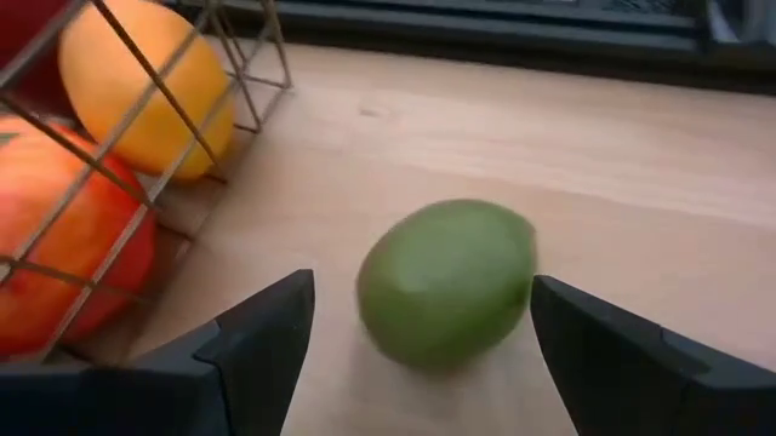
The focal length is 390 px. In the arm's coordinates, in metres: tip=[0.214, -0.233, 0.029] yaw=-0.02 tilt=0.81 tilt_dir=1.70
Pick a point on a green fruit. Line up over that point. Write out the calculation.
Green fruit: at (448, 282)
Spot straight below the gripper: (428, 286)
Error right in the image ~ 0.006 m
Error up in the image ~ 0.001 m
Image right, in the arm's axes = (cos(yaw), sin(yaw)) = (cos(-0.02), sin(-0.02)) = (1.000, -0.020)
Image up, in the arm's axes = (-sin(yaw), cos(yaw)) = (0.020, 1.000)
Move = error right * image right + error up * image up = 0.006 * (1.000, -0.020) + 0.001 * (0.020, 1.000) = (0.006, 0.001) m
New position = tip + move = (0.214, -0.233) + (0.006, 0.001) = (0.220, -0.232) m
Length of the move = sqrt(0.006**2 + 0.001**2) = 0.006 m
Already lined up (within 0.02 m)? 0.006 < 0.02, so yes
